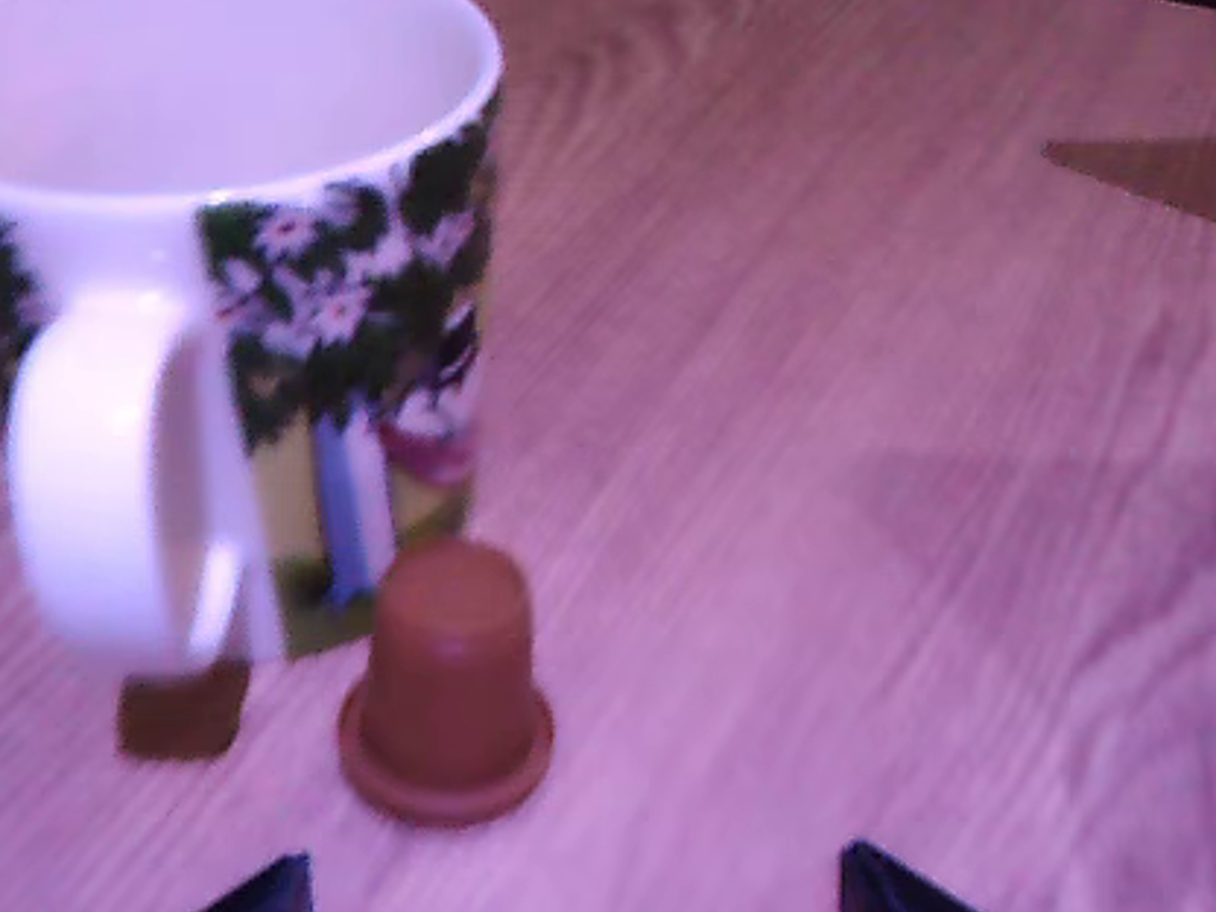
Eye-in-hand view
Q1. Along whichever side is longest, how long is the brown coffee capsule? Measure in cm. Tell me briefly.
A1. It's 3.7 cm long.

Q2. The brown coffee capsule: how wide? Measure in cm. Tell me briefly.
A2. Just about 2.3 cm.

Q3. In this picture, how far from the camera is the cup at [173, 366]? Measure in cm. Tell me briefly.
A3. That's 14.6 cm.

